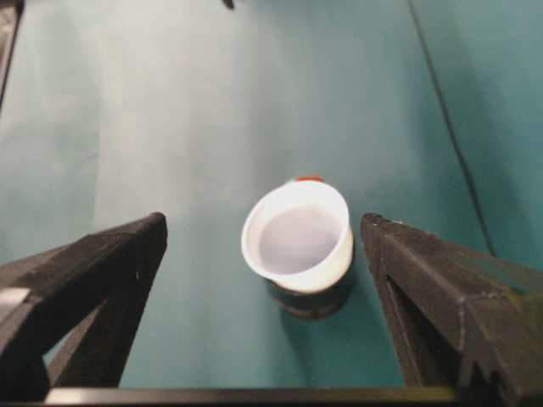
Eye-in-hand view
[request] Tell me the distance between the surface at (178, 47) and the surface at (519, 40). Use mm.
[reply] My estimate is 366 mm.
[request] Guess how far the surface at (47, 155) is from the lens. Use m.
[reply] 0.546 m from the camera.
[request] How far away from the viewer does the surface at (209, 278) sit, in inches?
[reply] Roughly 17.9 in from the viewpoint.
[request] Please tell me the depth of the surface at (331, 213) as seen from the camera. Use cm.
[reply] It's roughly 38.2 cm from the lens.
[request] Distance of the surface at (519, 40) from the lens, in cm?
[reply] Roughly 54.0 cm from the viewpoint.
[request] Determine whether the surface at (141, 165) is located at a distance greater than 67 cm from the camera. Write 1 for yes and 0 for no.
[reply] 0
